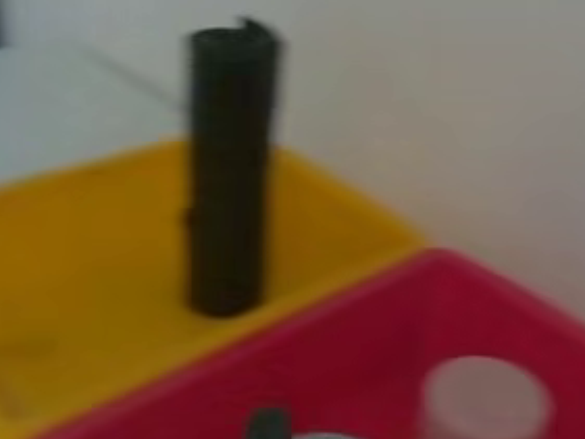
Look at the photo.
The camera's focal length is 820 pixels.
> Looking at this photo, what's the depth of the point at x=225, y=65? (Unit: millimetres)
Roughly 435 millimetres
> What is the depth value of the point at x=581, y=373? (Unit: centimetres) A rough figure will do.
Roughly 39 centimetres
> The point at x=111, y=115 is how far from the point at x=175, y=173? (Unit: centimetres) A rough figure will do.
Roughly 24 centimetres
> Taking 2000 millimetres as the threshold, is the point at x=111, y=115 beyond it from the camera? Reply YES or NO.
NO
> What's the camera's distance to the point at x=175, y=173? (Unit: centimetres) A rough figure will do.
Roughly 55 centimetres
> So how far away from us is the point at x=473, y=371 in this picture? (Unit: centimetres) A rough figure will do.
Roughly 35 centimetres
